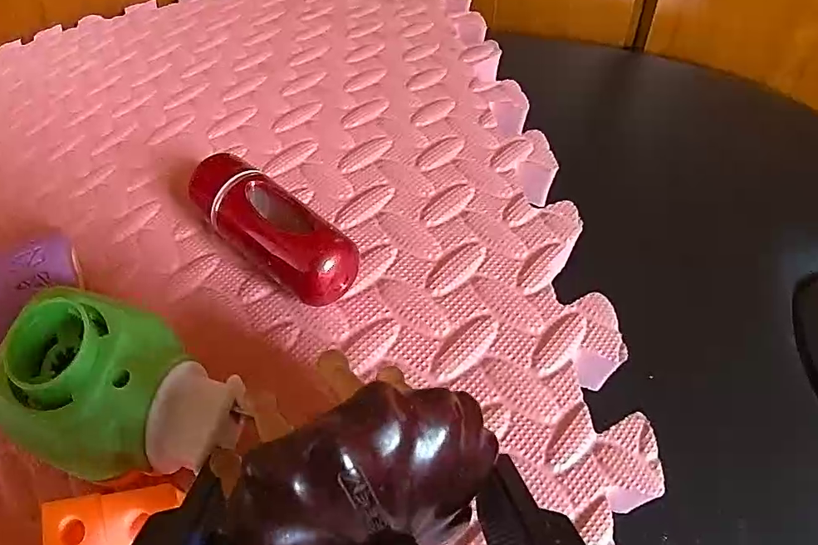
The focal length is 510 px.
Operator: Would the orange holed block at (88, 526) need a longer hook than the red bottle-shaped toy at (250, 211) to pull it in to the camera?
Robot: No
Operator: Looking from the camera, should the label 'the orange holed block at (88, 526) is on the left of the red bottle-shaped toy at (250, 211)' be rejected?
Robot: No
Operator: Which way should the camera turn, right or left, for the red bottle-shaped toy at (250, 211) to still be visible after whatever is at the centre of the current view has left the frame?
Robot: Left
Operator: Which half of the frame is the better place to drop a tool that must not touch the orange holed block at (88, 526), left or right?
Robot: Right
